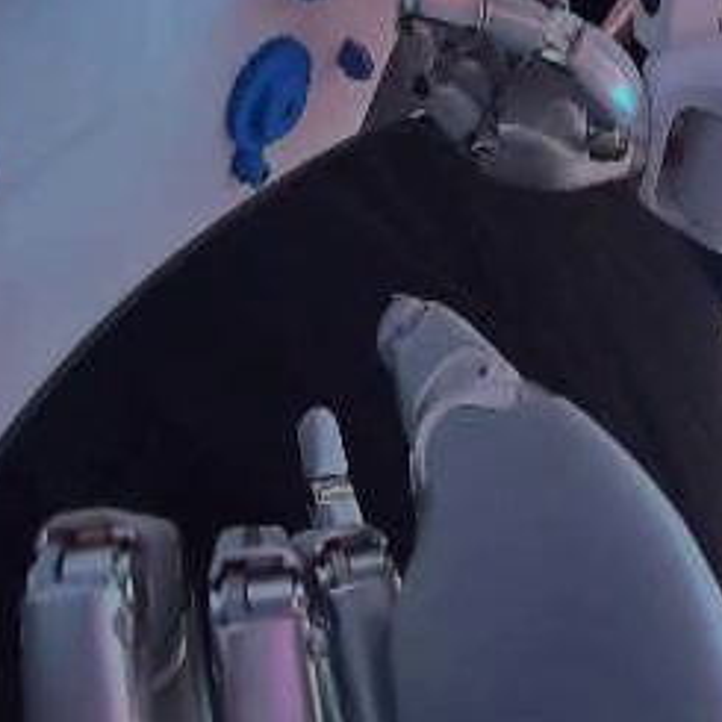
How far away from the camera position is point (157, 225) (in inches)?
9.03

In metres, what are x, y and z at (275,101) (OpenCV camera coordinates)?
(-0.053, -0.124, 0.225)

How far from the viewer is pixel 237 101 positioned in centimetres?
21.4

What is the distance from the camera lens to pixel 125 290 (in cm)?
23.5

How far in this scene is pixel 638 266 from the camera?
1371mm

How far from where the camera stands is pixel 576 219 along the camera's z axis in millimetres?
1300

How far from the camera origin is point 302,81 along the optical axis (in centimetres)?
23.3

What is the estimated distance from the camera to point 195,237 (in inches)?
10.76

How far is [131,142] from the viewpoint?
6.77 inches

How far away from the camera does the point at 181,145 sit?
0.206 meters

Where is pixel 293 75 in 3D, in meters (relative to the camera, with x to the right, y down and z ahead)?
(-0.044, -0.137, 0.224)
